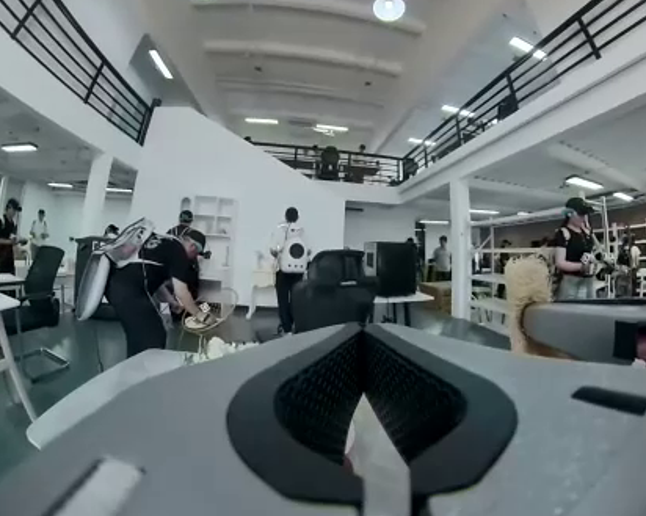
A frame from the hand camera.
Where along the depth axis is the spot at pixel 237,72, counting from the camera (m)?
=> roughly 5.047 m
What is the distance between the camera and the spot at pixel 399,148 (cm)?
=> roughly 589.7 cm
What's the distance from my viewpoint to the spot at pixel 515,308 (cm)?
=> roughly 13.8 cm
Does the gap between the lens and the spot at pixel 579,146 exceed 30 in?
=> yep
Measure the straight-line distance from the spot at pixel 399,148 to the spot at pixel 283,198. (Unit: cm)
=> roughly 393.9 cm
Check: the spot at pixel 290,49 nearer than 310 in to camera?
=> yep
